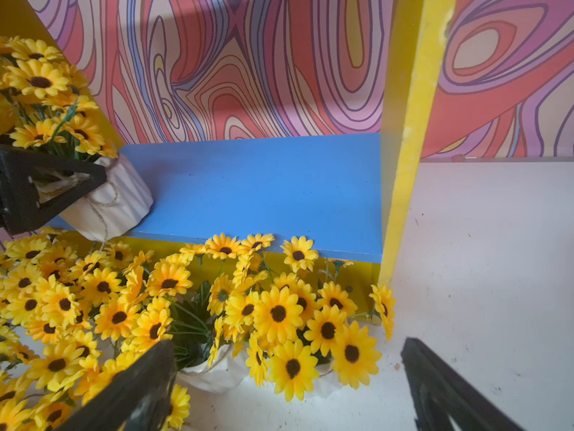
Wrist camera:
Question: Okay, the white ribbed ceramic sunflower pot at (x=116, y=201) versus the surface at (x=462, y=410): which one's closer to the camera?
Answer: surface at (x=462, y=410)

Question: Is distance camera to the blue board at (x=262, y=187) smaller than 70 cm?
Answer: Yep

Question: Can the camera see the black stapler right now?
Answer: Nope

